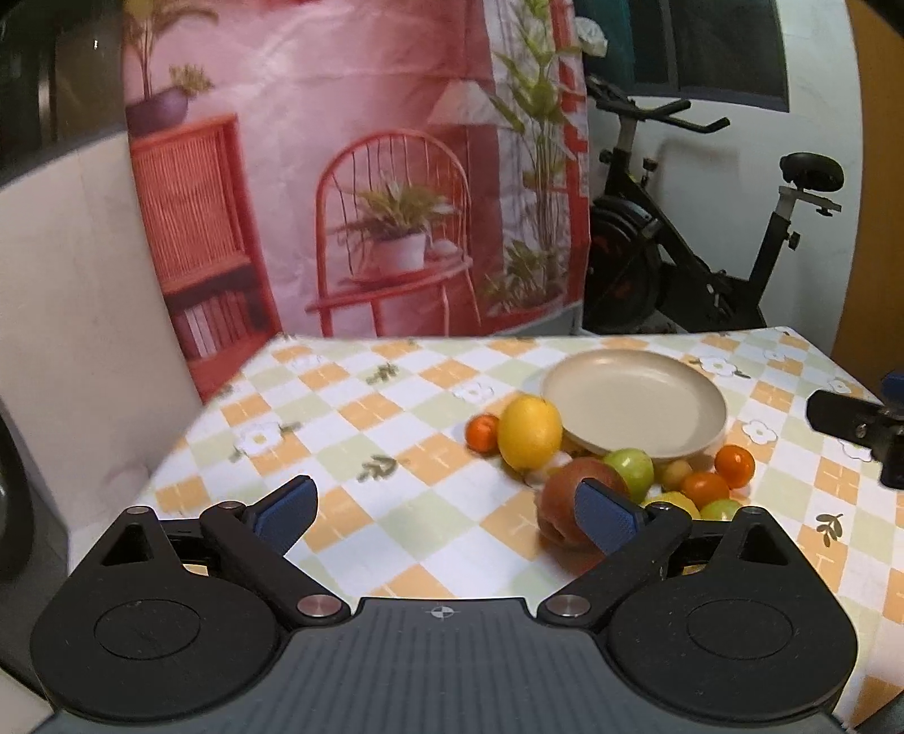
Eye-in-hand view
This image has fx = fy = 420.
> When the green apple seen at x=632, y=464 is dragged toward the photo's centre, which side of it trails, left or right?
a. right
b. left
a
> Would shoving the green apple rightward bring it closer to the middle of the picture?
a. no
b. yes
a
